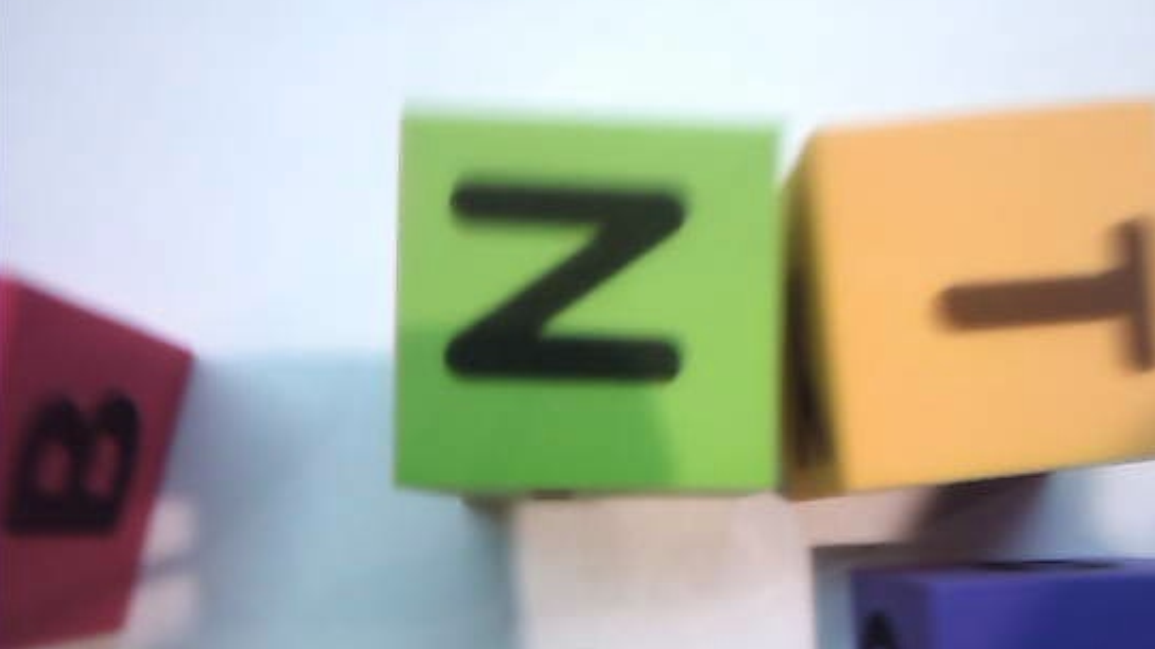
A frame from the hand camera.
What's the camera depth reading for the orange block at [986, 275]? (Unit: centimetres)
13.2 cm

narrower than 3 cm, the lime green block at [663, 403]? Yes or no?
no

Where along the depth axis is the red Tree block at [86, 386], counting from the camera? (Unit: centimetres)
14.4 cm

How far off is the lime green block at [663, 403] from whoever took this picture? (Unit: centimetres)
12.8 cm

